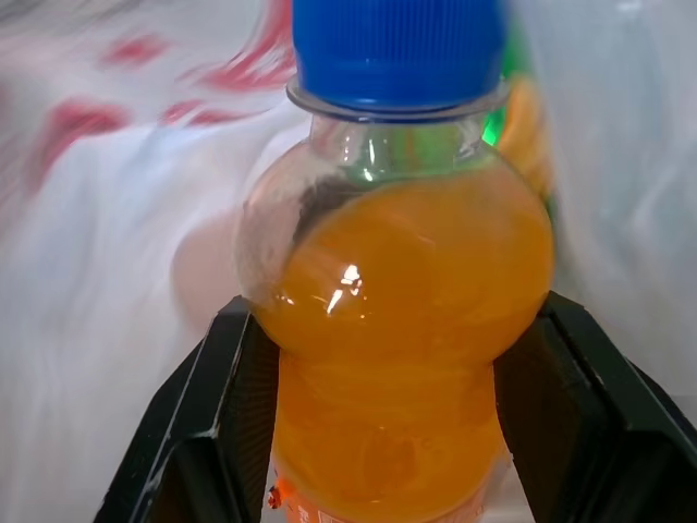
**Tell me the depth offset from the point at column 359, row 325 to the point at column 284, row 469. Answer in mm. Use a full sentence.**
The depth of the point at column 284, row 469 minus the depth of the point at column 359, row 325 comes out to 31 millimeters.

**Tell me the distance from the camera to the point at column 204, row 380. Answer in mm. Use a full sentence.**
The camera sees the point at column 204, row 380 at a depth of 65 millimeters.

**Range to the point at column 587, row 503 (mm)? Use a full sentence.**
The z-distance from the camera to the point at column 587, row 503 is 63 millimeters.

